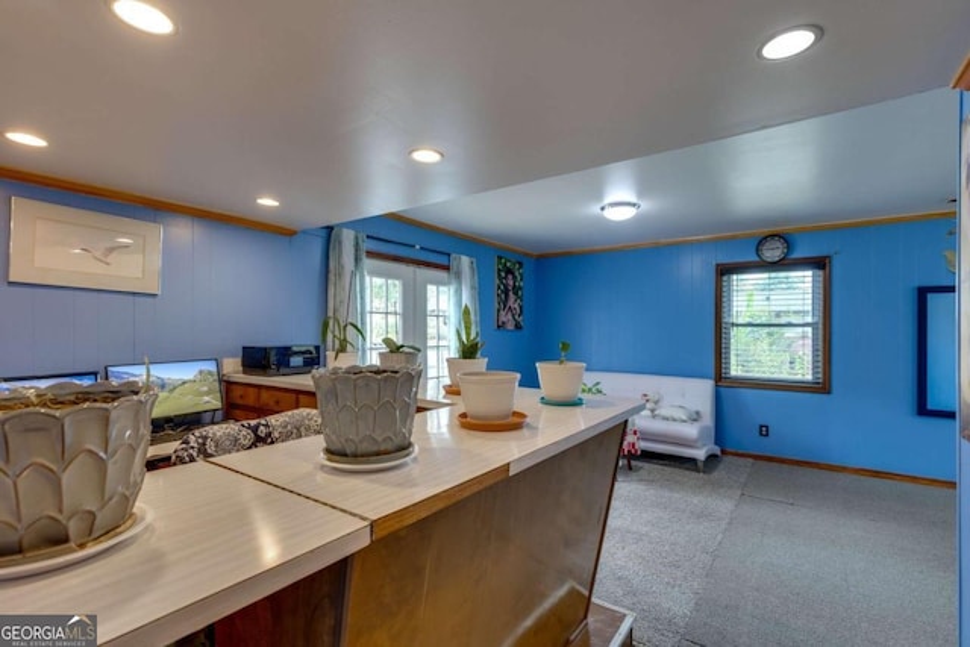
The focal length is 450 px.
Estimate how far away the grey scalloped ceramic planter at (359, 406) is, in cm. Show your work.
Endpoints: (311, 377), (421, 377)
True span ≈ 18.5 cm
Apparent span = 421 − 311 = 110 px
Distance from the camera = focal length × true span / apparent span = 450 × 18.5 / 110 = 75.7 cm
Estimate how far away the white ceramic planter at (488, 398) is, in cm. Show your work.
Endpoints: (459, 384), (518, 384)
True span ≈ 14.1 cm
Apparent span = 518 − 459 = 59 px
Distance from the camera = focal length × true span / apparent span = 450 × 14.1 / 59 = 107.5 cm
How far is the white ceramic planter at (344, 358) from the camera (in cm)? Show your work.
Endpoints: (326, 359), (359, 359)
True span ≈ 18.8 cm
Apparent span = 359 − 326 = 33 px
Distance from the camera = focal length × true span / apparent span = 450 × 18.8 / 33 = 256.4 cm
